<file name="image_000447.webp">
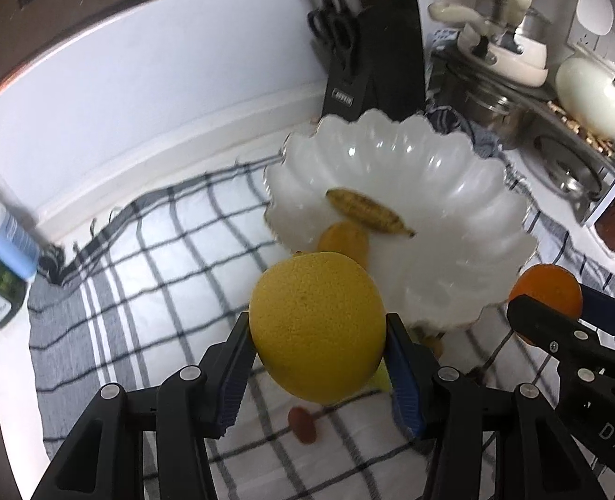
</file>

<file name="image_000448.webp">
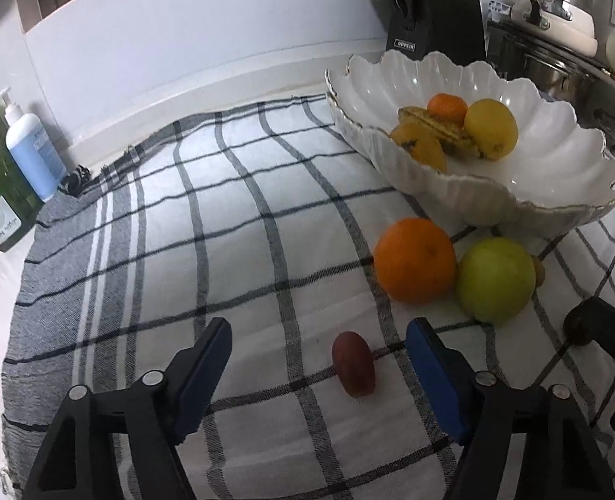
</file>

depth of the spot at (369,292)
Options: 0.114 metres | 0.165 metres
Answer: 0.165 metres
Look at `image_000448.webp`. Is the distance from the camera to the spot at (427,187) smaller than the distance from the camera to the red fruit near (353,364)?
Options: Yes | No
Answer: No
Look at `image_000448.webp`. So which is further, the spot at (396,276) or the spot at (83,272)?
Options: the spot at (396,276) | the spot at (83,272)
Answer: the spot at (83,272)
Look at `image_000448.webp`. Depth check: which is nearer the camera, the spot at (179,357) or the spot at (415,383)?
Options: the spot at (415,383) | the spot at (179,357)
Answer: the spot at (179,357)
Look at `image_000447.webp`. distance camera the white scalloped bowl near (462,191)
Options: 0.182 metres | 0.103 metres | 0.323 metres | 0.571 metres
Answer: 0.323 metres
